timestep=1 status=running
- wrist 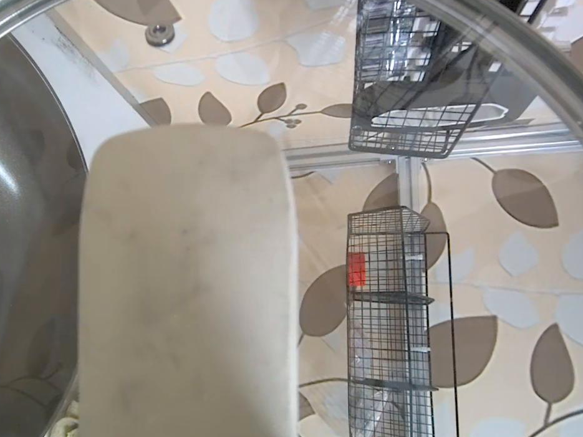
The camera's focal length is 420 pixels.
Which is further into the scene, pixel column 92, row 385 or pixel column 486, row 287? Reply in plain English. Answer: As for pixel column 92, row 385 and pixel column 486, row 287, the farther away is pixel column 486, row 287.
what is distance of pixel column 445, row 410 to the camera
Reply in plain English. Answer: Pixel column 445, row 410 is at a depth of 721 mm.
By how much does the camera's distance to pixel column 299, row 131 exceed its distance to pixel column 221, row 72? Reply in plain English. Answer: The extra depth of pixel column 299, row 131 over pixel column 221, row 72 is 175 mm.
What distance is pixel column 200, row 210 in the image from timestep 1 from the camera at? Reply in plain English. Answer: The estimated depth of pixel column 200, row 210 in the image from timestep 1 from the camera is 75 mm.
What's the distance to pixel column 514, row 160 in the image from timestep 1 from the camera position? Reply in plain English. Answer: The camera depth at pixel column 514, row 160 in the image from timestep 1 is 826 mm.
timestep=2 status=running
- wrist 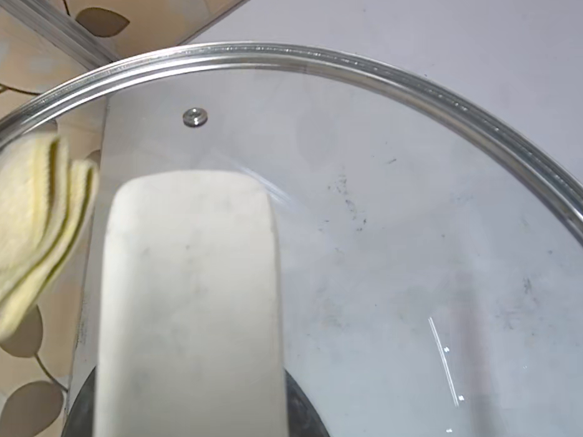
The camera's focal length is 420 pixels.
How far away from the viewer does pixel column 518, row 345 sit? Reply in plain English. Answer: Measured from the camera, pixel column 518, row 345 is 305 mm away.
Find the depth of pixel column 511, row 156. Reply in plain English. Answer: Measured from the camera, pixel column 511, row 156 is 187 mm away.
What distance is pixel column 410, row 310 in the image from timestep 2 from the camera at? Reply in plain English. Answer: The photo places pixel column 410, row 310 in the image from timestep 2 at a depth of 340 mm.
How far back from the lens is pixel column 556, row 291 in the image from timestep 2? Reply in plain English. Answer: Relative to the camera, pixel column 556, row 291 in the image from timestep 2 sits at a depth of 305 mm.
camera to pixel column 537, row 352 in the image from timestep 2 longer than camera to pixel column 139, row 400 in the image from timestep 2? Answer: Yes.
